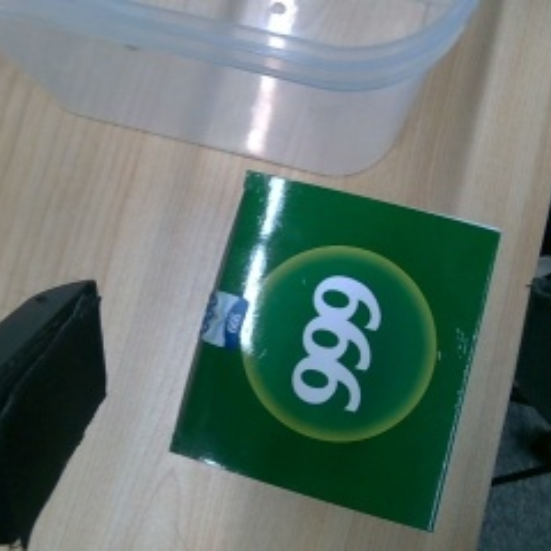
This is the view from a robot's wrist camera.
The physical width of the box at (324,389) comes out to 7.4 cm.
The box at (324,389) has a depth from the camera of 13.9 cm.
